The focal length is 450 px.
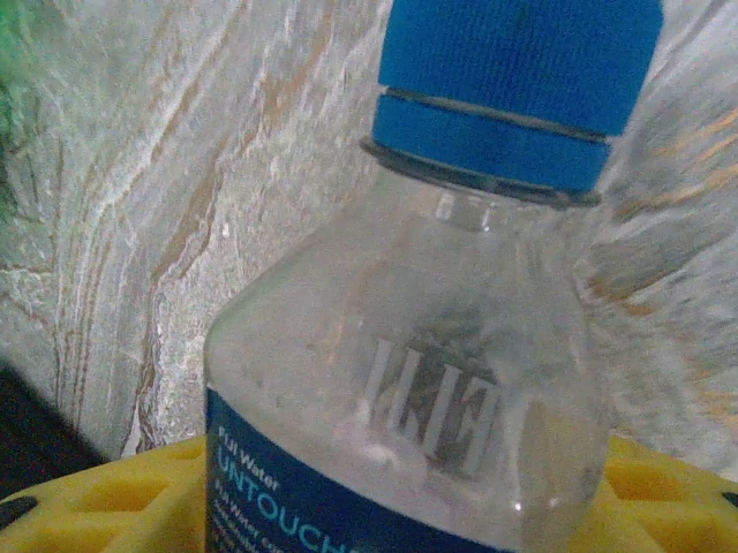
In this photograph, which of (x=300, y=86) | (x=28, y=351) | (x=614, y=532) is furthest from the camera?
(x=28, y=351)

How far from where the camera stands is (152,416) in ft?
0.55

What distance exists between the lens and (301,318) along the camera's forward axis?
6.1 centimetres

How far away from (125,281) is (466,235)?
13.5 centimetres

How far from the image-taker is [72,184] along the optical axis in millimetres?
156

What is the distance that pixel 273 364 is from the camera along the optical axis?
5.8cm

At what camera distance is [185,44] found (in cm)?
12.3

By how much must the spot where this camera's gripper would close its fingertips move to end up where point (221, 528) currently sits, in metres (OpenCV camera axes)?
(-0.022, -0.001, -0.032)

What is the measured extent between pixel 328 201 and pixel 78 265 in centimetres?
11.0

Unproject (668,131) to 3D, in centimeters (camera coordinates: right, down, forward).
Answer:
(5.6, -2.7, 8.4)

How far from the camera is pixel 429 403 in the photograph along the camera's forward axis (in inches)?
2.17

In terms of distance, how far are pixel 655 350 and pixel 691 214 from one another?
29 millimetres

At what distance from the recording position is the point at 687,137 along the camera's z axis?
83 millimetres

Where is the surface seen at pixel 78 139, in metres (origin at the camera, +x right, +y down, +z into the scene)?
(-0.098, -0.046, 0.150)

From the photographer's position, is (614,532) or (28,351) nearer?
(614,532)

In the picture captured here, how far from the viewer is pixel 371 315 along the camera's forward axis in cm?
6.1

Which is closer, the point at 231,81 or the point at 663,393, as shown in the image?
the point at 663,393

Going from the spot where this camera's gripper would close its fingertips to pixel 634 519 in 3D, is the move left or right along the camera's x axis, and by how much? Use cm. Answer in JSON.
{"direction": "right", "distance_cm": 3.2}

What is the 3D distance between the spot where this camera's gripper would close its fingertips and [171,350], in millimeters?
94

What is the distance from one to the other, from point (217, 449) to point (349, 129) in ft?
0.26

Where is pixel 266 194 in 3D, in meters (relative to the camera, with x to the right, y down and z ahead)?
(-0.029, -0.023, 0.124)

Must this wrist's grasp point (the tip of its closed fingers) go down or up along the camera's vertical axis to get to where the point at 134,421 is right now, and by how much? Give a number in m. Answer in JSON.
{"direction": "down", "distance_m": 0.021}

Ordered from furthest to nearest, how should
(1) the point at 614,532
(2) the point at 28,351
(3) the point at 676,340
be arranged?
1. (2) the point at 28,351
2. (3) the point at 676,340
3. (1) the point at 614,532

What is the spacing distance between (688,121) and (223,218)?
0.375 ft

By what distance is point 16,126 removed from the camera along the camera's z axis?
160 mm

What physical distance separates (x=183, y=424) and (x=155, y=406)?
1.4cm

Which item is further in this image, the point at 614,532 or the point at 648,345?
the point at 648,345
